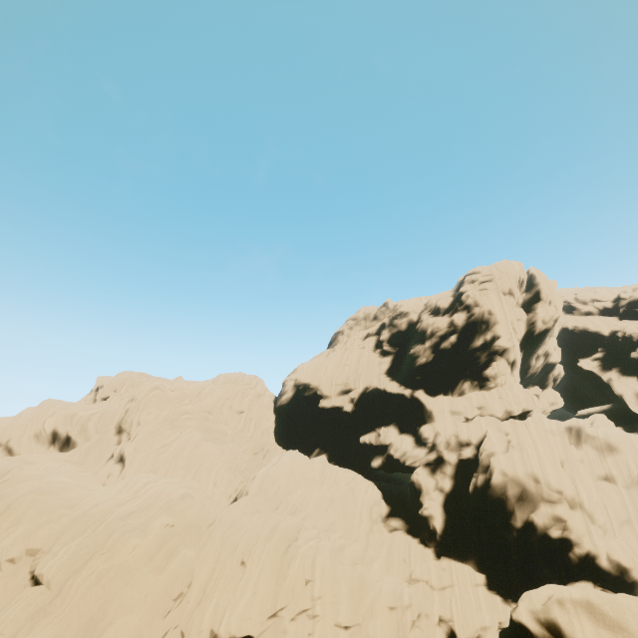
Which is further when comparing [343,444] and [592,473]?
[343,444]

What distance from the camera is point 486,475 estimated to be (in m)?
27.9

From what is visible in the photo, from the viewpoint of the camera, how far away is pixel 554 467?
90.6 feet

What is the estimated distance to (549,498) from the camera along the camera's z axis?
87.6ft

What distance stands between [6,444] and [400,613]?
134 ft

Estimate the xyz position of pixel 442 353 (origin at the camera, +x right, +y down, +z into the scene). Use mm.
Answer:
(14871, 4154, 38531)

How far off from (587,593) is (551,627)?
1.15m

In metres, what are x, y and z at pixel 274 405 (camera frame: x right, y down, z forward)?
(-7.17, 13.93, 51.53)

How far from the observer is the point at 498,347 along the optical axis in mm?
36094

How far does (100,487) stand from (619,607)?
31.8 metres

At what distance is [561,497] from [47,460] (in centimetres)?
4701

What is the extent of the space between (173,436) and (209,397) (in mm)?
11268

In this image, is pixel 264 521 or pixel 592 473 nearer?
pixel 264 521

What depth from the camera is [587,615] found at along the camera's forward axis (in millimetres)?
7215

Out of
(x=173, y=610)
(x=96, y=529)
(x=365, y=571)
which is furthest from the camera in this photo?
(x=365, y=571)

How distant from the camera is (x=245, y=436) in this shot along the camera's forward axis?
44094mm

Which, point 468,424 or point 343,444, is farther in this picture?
point 343,444

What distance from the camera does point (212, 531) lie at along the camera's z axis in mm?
23016

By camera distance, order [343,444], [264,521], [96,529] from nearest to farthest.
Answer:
[96,529], [264,521], [343,444]

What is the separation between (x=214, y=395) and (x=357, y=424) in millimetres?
20508

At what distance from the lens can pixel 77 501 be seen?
834 inches

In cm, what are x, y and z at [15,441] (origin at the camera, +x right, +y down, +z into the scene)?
(-3173, 1276, 3334)

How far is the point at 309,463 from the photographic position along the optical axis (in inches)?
1410
